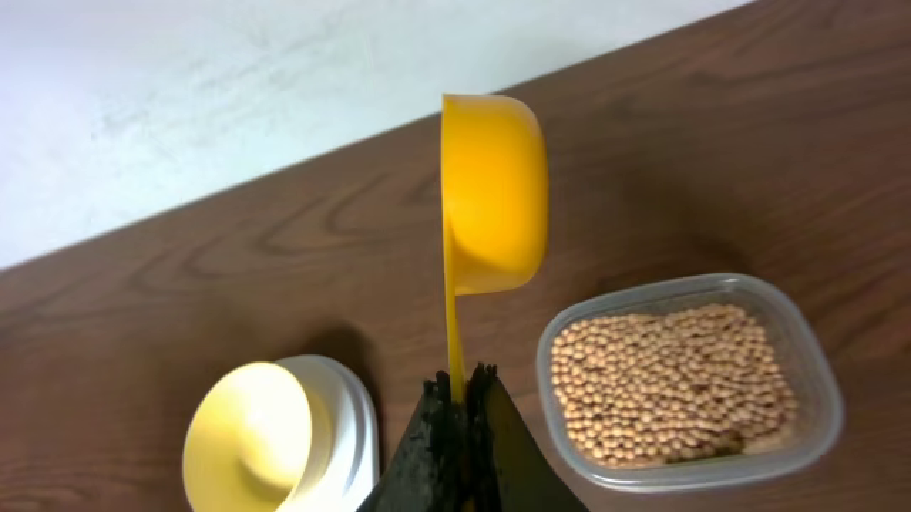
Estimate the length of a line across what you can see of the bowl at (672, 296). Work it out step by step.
Real size ≈ 15.9 cm
Edges: (544, 408), (826, 361)
Size in the image = sqrt((826 - 544)^2 + (408 - 361)^2) = 286 px
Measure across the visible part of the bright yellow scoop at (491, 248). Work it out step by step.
Real size ≈ 2.5 cm
Edges: (444, 248), (544, 248)
Size in the image = 544 - 444 = 100 px
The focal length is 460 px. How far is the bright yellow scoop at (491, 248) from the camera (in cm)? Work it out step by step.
Distance = focal length * real size / size in the image = 460 * 2.5 / 100 = 11.5 cm
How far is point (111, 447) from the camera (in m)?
0.492
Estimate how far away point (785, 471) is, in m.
0.244
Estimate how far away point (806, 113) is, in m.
0.395
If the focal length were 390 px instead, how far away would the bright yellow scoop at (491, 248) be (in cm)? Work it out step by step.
Distance = focal length * real size / size in the image = 390 * 2.5 / 100 = 9.8 cm
